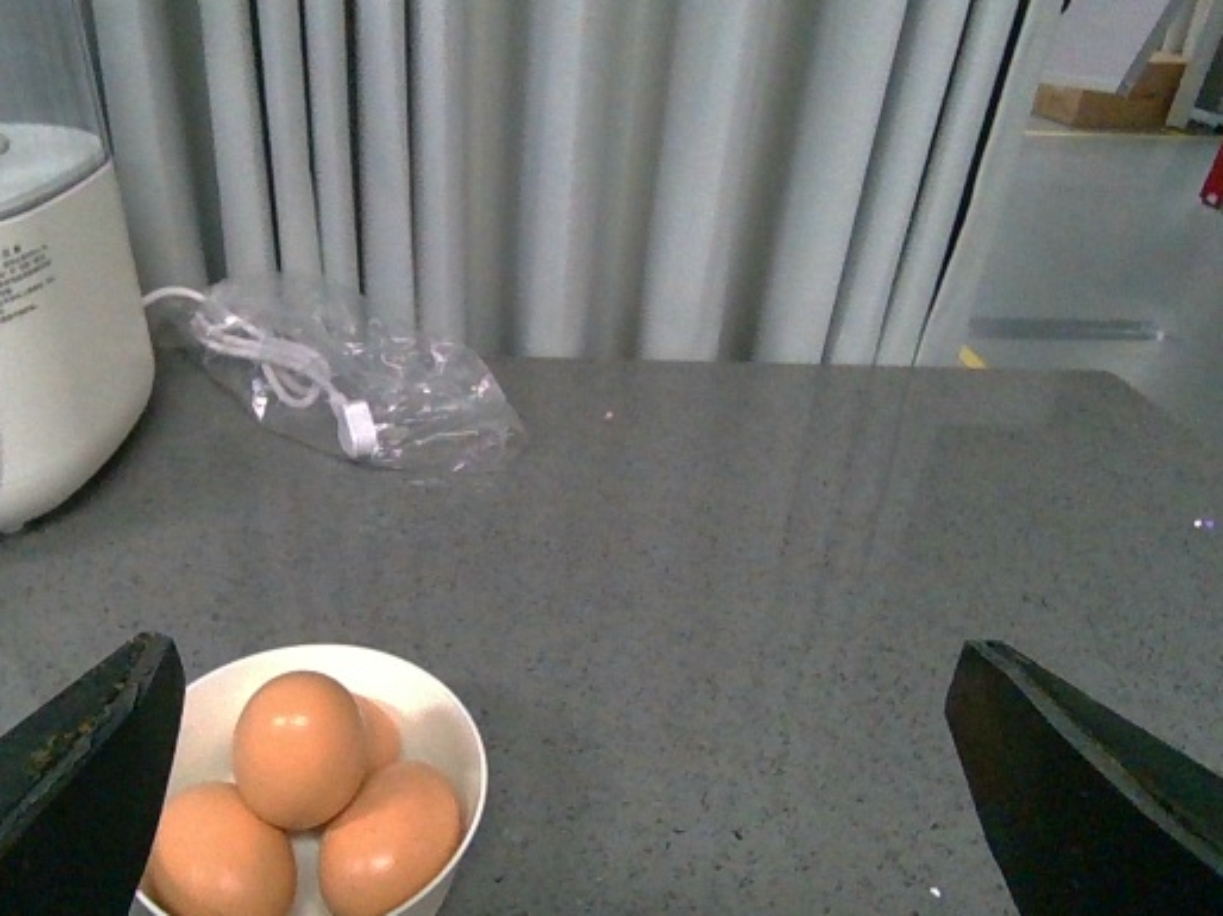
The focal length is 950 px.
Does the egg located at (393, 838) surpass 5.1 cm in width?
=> No.
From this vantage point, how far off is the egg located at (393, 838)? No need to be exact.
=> 29 cm.
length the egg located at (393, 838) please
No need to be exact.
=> 5 cm.
